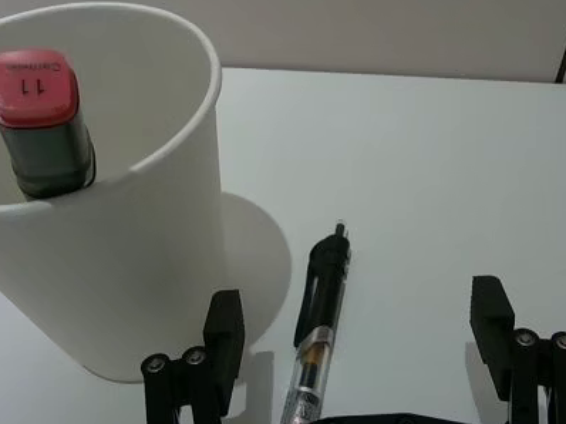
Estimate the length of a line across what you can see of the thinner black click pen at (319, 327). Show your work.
Physical span: about 1.5 cm
Endpoints: (298, 324), (335, 330)
Apparent span = sqrt((335 - 298)^2 + (330 - 324)^2) = 37 px
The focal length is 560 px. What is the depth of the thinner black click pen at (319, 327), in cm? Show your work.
Depth = focal length * physical span / apparent span = 560 * 1.5 / 37 = 22.7 cm
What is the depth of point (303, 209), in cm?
26.4
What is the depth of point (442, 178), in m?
0.276
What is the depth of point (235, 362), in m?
0.153
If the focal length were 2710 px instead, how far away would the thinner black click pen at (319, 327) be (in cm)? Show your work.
Depth = focal length * physical span / apparent span = 2710 * 1.5 / 37 = 109.9 cm
